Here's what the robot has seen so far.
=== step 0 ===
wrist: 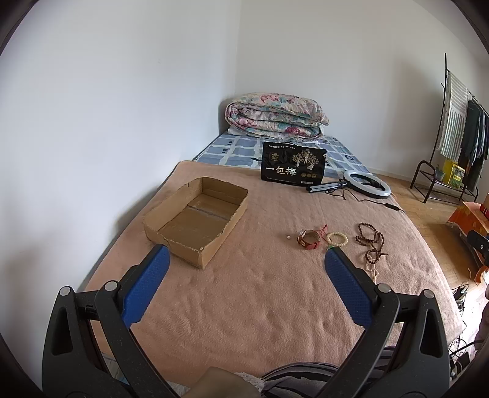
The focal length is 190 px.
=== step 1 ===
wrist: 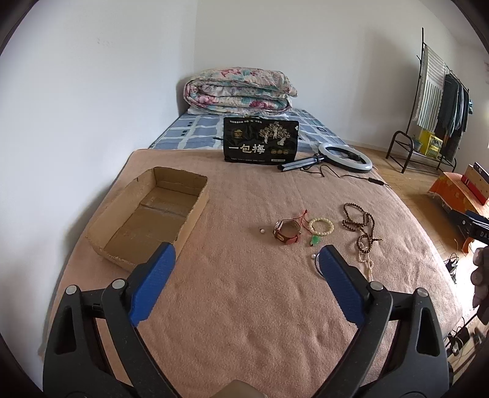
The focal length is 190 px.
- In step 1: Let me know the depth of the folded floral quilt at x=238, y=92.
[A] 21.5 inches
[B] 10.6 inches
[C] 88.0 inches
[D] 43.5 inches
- [D]
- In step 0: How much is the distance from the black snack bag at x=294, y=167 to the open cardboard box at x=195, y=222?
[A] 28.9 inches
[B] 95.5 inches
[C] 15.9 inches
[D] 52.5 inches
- [C]
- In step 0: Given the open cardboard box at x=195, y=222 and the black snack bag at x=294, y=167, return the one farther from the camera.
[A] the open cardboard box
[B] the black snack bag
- [B]
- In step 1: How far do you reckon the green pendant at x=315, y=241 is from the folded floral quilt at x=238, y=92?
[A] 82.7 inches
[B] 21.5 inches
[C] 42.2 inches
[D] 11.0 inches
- [C]
